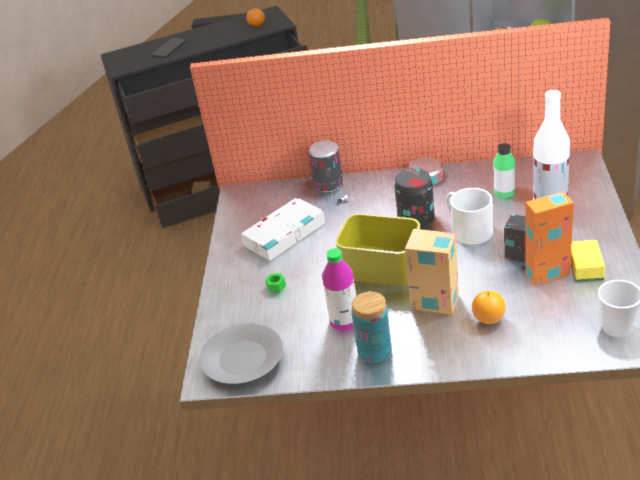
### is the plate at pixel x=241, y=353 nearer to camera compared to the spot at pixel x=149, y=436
yes

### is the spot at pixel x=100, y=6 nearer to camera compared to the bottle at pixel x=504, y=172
no

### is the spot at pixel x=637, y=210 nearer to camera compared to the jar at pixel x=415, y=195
no

